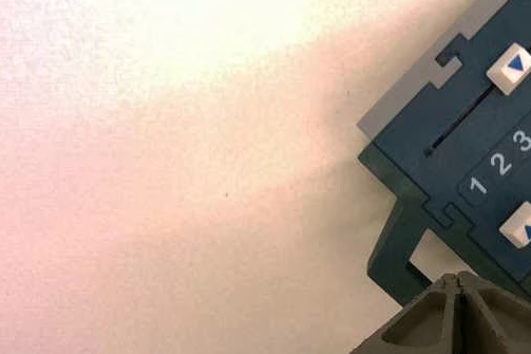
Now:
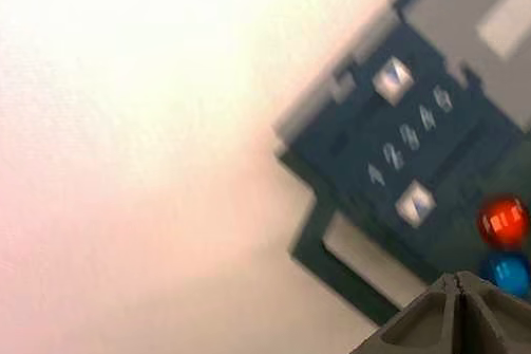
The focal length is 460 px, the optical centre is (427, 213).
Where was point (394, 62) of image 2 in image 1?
[512, 41]
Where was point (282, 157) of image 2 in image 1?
[362, 154]
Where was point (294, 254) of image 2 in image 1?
[373, 271]
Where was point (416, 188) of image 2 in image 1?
[525, 205]
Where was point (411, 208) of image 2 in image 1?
[516, 228]
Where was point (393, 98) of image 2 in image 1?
[505, 86]
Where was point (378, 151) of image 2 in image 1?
[483, 155]
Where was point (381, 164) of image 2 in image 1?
[485, 170]
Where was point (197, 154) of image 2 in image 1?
[250, 127]
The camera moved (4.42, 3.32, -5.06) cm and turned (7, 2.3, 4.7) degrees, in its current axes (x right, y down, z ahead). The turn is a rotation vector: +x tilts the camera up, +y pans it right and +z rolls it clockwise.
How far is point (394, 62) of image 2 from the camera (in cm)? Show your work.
In image 1: (512, 41)
Lens distortion: small
Corrected for the turn = (512, 41) rotated by (-7, -2.3, -4.7) degrees = (479, 98)
Shift in x = 479 - 394 = 85 px
Pixels from centre = 479 - 427 = 52 px
Depth = (focal length × move right - pixels from centre × move ahead) / shift = (460 × 4.42 - 52 × (-5.06)) / 85 = (2033.2 - (-263.12)) / 85 = 2296.32 / 85 = 27.0 cm
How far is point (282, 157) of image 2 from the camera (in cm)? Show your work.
In image 1: (362, 154)
Lens distortion: small
Corrected for the turn = (362, 154) rotated by (-7, -2.3, -4.7) degrees = (341, 217)
Shift in y = 217 - 157 = 60 px
Pixels from centre = 217 - 213 = 4 px
Depth = (focal length × move down - pixels from centre × move ahead) / shift = (460 × 3.32 - 4 × (-5.06)) / 60 = (1527.2 - (-20.24)) / 60 = 1547.44 / 60 = 25.8 cm
